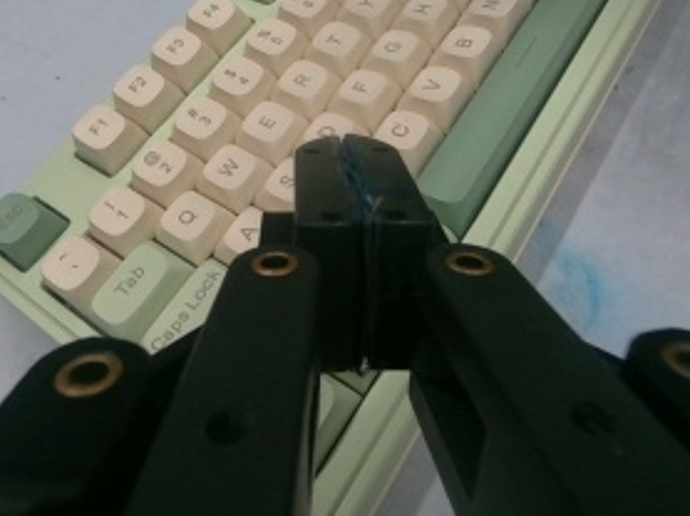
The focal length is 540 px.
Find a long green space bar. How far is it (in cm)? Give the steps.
Location: (517, 90)
Opposite edges: (497, 60), (547, 93)
Span in the image = sqrt((547 - 497)^2 + (93 - 60)^2) = 60 px
Actual span: about 1.8 cm
Depth = focal length * actual span / span in the image = 540 * 1.8 / 60 = 16.2 cm
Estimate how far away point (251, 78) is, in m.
0.170
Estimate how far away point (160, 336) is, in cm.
13.4
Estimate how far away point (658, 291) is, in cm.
14.1
